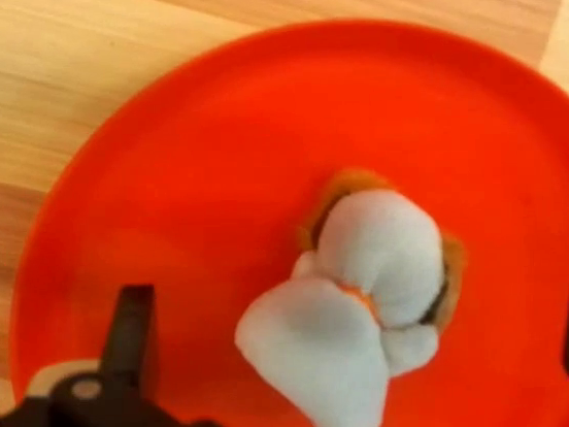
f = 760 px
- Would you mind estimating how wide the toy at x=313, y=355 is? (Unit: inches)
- About 2.3 inches
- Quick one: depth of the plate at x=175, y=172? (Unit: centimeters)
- About 21.6 centimeters
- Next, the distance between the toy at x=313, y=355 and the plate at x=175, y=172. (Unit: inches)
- About 2.6 inches
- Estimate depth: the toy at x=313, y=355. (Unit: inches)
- About 7.4 inches
